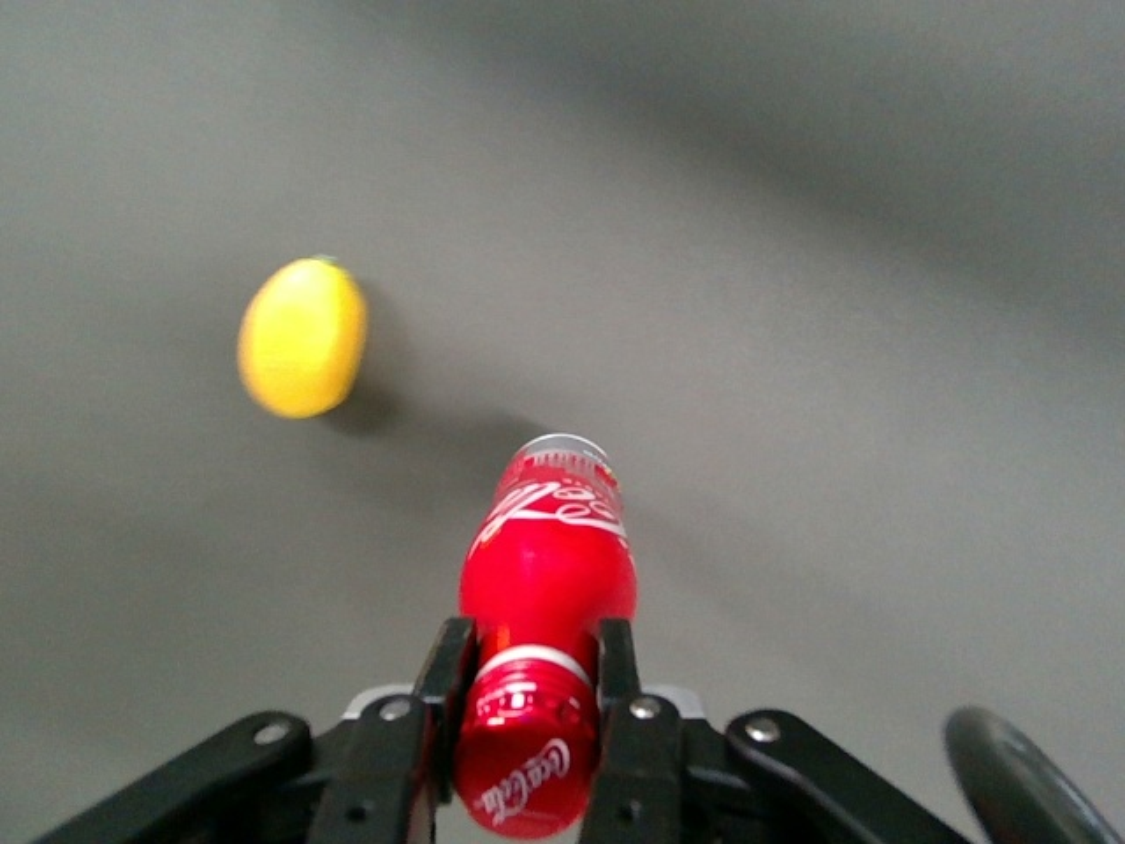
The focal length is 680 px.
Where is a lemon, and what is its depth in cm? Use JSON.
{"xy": [303, 334], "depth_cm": 33.4}
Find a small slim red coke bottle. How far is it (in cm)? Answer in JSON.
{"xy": [549, 572], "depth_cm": 15.6}
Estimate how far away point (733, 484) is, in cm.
38.6
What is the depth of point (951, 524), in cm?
38.5
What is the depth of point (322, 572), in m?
0.402
